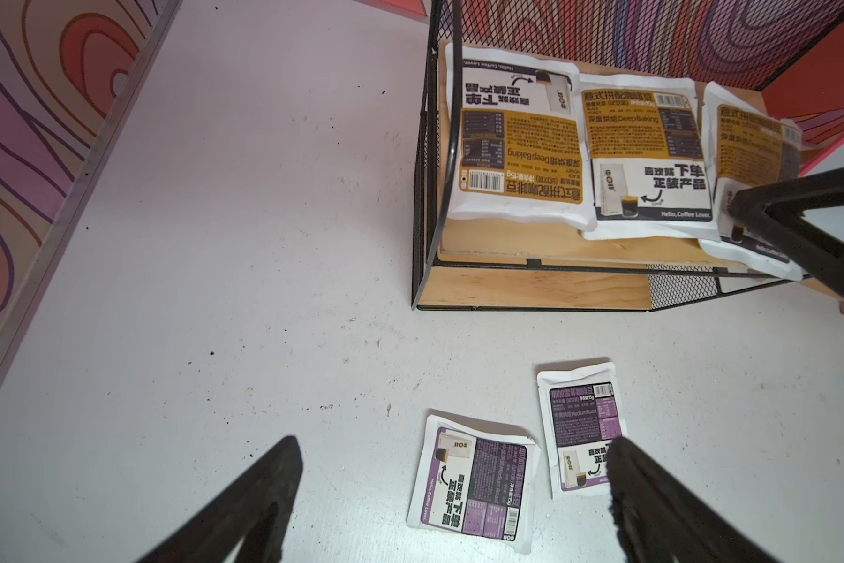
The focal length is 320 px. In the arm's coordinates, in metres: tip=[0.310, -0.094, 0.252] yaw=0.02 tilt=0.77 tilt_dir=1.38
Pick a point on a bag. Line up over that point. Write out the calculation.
Bag: pixel (520, 177)
Spot straight below the gripper: (406, 398)
Error right in the image ≈ 0.055 m
Error up in the image ≈ 0.131 m
Image right, in the arm's axes = (cos(yaw), sin(yaw)) = (cos(0.02), sin(0.02)) = (1.000, 0.020)
Image up, in the arm's axes = (-sin(yaw), cos(yaw)) = (-0.020, 1.000)
Move = error right · image right + error up · image up = 0.055 · (1.000, 0.020) + 0.131 · (-0.020, 1.000) = (0.052, 0.132) m
New position = tip + move = (0.310, -0.094) + (0.052, 0.132) = (0.362, 0.038) m
Length of the move = √(0.052² + 0.132²) = 0.142 m
Lined up before the move (within 0.02 m)? 0.142 ≥ 0.02, so no
